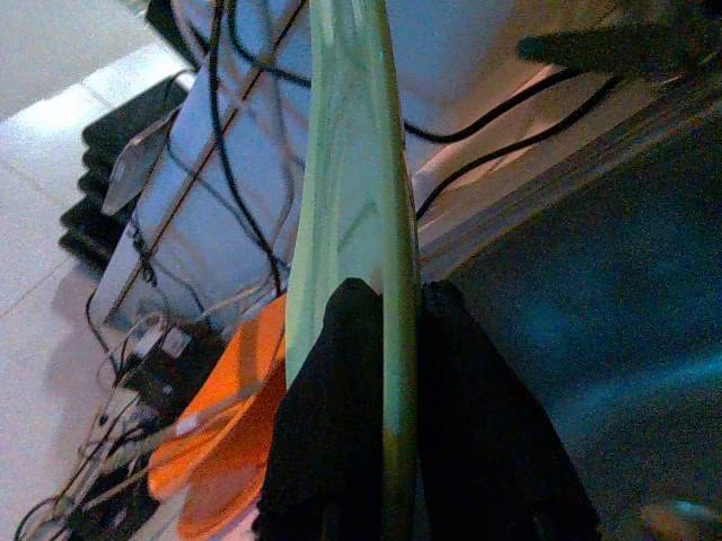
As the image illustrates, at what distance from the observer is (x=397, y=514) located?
0.06 m

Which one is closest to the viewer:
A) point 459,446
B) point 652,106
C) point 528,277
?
point 459,446

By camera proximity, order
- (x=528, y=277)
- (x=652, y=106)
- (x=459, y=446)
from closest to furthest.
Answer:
(x=459, y=446) → (x=652, y=106) → (x=528, y=277)

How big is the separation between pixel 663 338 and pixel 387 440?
304 millimetres

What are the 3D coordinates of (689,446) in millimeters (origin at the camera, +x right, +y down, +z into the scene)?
(213, 119, 291)

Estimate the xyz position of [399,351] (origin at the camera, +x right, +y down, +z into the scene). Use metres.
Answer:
(0.006, 0.013, 0.069)

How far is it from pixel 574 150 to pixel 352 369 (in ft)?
0.90

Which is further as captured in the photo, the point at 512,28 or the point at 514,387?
the point at 512,28

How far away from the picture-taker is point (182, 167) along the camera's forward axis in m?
0.46

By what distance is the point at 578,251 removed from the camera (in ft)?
0.92

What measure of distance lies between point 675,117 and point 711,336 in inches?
5.52

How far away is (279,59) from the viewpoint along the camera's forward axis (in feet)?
1.09

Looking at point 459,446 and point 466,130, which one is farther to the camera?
point 466,130

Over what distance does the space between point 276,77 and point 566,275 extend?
256 millimetres

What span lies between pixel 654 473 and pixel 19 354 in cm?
88.4

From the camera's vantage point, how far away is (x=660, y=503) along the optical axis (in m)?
0.28

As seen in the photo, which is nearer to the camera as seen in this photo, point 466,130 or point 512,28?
point 512,28

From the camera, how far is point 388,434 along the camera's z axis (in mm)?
63

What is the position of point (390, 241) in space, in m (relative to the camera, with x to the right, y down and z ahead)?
(0.005, -0.004, 0.078)

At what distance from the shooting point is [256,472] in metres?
0.32

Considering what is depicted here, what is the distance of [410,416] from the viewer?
6.5 centimetres

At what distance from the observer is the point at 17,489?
67.6 cm

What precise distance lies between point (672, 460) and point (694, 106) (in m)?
0.22
